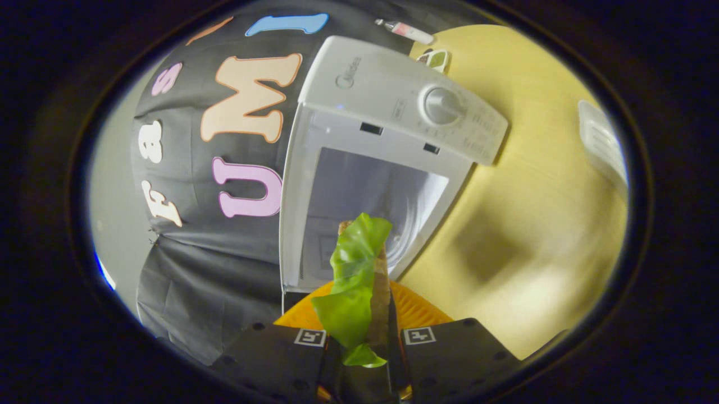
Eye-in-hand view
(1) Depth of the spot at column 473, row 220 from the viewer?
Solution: ~23cm
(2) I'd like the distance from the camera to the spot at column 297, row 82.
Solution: ~44cm
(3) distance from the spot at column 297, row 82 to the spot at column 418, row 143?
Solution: ~55cm
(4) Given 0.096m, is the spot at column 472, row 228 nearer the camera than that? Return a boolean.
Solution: false
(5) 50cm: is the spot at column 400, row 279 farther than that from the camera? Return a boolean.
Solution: false
